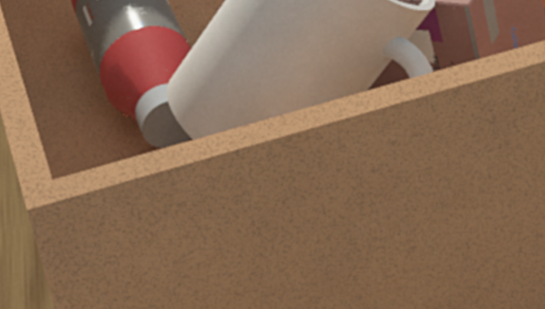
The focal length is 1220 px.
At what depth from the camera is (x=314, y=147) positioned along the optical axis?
380mm

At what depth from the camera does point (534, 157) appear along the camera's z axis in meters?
0.418

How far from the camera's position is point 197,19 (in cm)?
69.8

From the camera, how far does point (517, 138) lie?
409mm

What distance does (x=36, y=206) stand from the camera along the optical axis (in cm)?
35.7

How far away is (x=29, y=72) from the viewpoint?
0.672 meters

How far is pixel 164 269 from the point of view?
39.2cm

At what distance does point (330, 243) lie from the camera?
1.350ft
